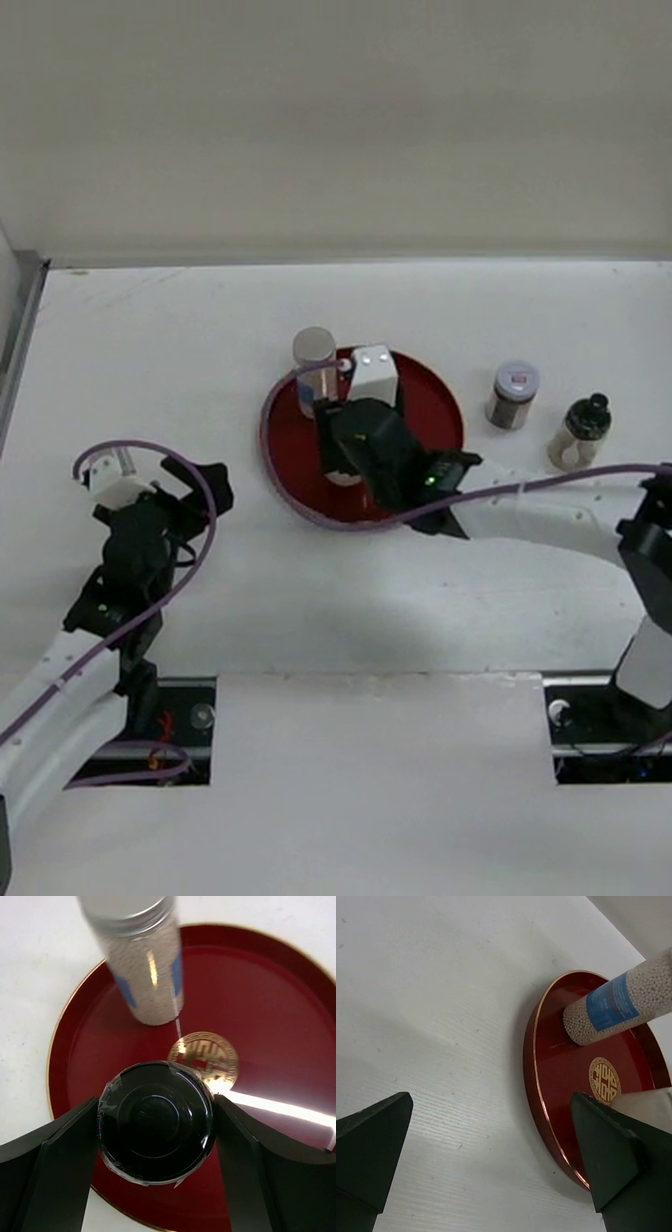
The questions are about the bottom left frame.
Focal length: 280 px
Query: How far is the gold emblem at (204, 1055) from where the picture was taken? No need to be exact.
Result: 28 cm
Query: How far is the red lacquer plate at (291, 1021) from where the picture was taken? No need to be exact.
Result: 28 cm
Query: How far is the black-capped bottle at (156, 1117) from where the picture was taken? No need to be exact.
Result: 13 cm
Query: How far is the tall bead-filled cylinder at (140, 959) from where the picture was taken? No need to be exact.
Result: 18 cm
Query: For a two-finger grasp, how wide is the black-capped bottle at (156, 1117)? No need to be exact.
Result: 5 cm
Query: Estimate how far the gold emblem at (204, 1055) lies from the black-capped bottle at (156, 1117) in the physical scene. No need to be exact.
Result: 16 cm
